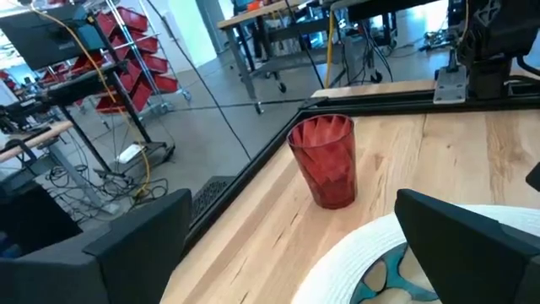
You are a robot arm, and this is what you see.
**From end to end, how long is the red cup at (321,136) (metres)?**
0.135 m

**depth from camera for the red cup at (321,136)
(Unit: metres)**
0.415 m

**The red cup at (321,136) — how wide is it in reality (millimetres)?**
76 mm

